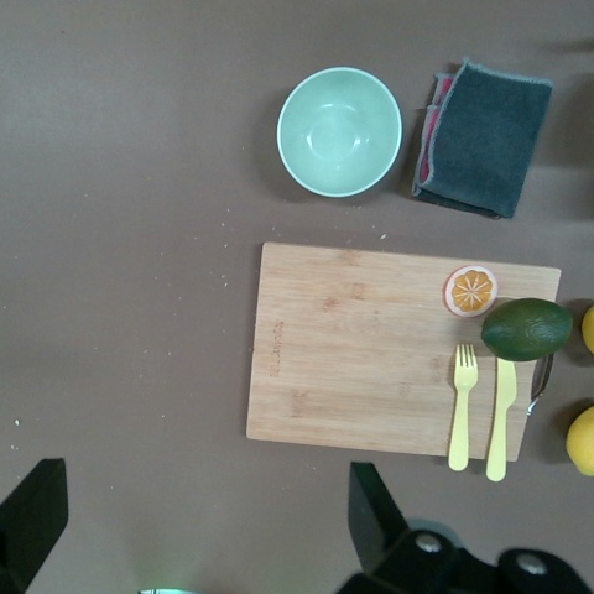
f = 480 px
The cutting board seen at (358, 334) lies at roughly 54.1 cm from the camera.
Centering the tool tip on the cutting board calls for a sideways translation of 14.3 cm to the right.
